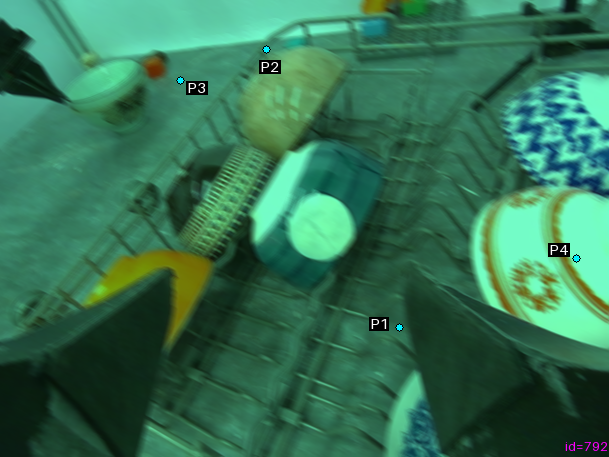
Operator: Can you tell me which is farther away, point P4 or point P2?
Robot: point P2
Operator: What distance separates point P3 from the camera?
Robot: around 67.1 centimeters
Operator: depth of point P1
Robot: around 30.1 centimeters
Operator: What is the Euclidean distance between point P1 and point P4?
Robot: around 12.9 centimeters
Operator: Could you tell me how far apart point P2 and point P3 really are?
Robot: around 15.1 centimeters
